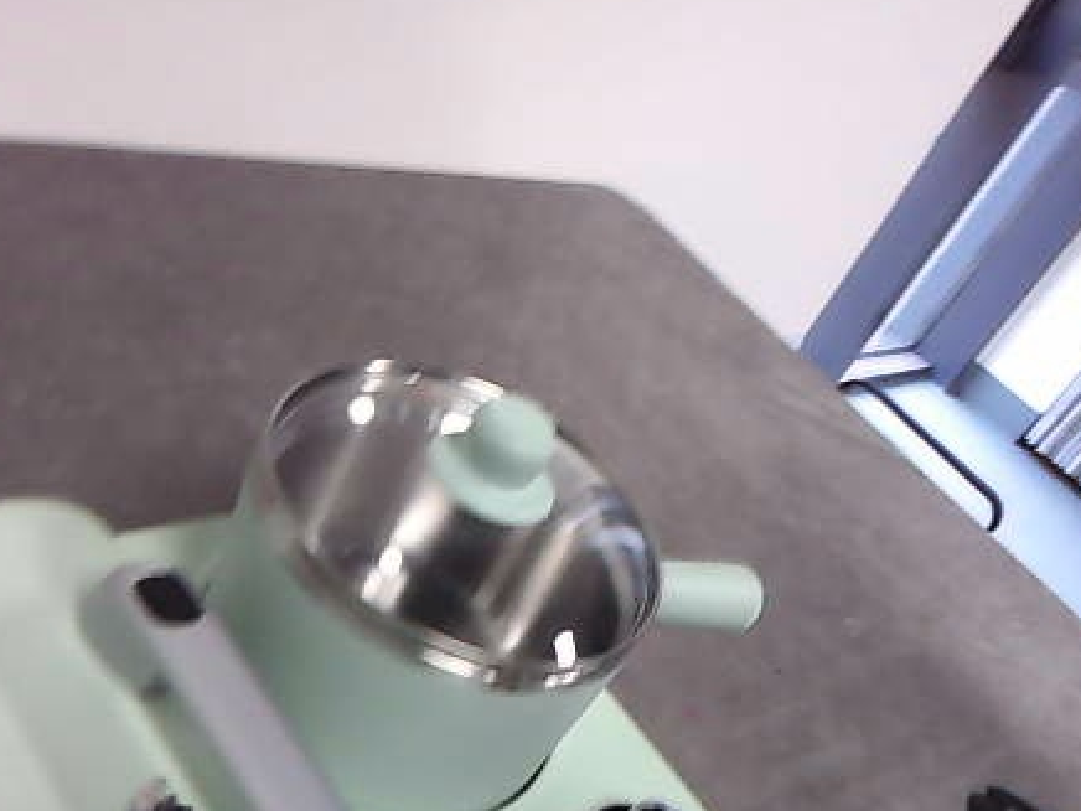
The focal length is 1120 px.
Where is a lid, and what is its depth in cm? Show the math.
Location: (432, 502)
Edges: (284, 402), (635, 636)
Apparent size = √((635 - 284)² + (636 - 402)²) = 422 px
True size ≈ 15.3 cm
Depth = focal length · true size / apparent size = 1120 · 15.3 / 422 = 40.6 cm
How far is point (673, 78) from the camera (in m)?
1.092
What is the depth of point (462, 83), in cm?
92.0
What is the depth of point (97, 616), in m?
0.352
